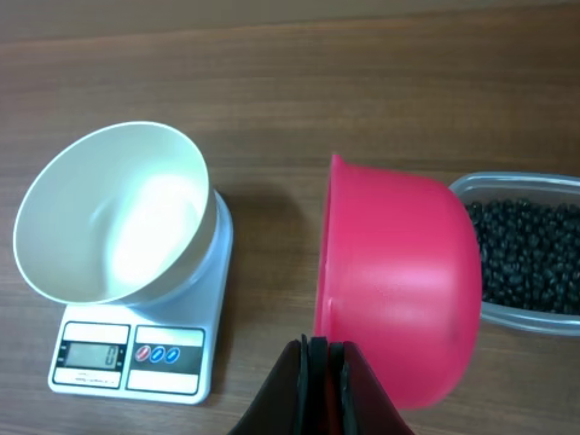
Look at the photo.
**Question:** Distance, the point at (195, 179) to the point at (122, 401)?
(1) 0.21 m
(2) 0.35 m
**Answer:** (1)

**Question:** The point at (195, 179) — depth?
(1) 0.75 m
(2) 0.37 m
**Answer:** (2)

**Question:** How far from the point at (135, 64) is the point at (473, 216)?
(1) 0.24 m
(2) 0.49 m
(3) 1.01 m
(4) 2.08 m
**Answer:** (2)

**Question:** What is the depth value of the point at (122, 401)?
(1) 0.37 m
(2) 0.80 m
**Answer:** (1)

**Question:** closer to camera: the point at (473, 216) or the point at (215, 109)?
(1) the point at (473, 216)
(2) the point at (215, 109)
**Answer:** (1)

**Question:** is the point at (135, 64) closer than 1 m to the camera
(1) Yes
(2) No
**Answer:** (1)

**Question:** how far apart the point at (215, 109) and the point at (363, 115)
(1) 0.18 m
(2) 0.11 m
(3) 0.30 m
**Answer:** (1)

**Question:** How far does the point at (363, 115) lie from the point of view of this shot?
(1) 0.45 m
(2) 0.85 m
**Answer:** (1)

